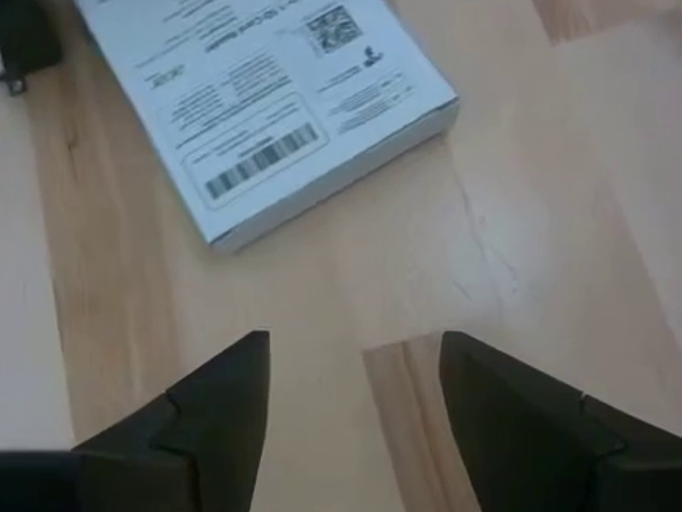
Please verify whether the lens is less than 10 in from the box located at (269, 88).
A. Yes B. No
A
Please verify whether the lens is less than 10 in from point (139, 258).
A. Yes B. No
A
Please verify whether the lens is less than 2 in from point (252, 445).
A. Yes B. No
B
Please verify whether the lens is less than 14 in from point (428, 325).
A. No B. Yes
B
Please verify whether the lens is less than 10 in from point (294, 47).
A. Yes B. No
A
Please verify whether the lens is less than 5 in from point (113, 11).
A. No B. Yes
A
